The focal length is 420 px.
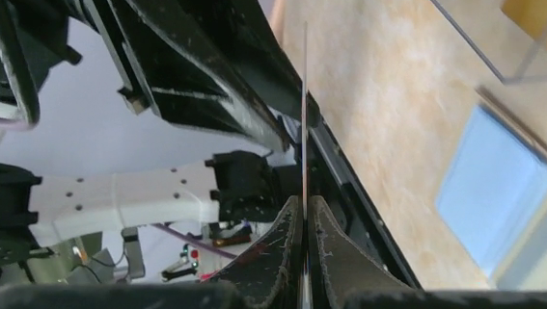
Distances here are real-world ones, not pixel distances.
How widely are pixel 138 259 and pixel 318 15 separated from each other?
27.67 inches

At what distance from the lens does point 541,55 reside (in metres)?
0.21

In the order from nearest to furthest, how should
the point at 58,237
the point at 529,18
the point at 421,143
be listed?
1. the point at 529,18
2. the point at 421,143
3. the point at 58,237

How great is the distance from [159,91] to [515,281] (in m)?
0.23

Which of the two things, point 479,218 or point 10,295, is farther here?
point 479,218

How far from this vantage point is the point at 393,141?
37.8cm

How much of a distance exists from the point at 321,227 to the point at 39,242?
452mm

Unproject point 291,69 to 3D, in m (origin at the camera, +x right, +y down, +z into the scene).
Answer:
(0.010, -0.044, 0.214)

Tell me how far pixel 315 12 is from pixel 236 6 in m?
0.35

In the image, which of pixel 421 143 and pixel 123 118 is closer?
pixel 421 143

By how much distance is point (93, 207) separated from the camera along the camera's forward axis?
1.564ft

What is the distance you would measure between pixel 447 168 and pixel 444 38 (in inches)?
3.81

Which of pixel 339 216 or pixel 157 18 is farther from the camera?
pixel 339 216

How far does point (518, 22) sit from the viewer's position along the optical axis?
18.5 centimetres

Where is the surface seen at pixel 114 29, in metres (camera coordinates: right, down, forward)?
(-0.080, -0.064, 0.220)

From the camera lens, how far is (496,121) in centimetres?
23.6

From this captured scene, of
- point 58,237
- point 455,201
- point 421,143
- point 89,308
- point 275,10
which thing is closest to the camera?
point 89,308

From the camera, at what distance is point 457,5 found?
0.27 meters

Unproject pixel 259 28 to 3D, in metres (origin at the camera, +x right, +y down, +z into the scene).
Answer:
(-0.006, -0.065, 0.214)

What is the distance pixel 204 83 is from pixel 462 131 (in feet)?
0.59

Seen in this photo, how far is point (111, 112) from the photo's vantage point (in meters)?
0.79

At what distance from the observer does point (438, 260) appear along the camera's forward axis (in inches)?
12.91

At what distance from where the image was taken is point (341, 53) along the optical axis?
0.47 meters
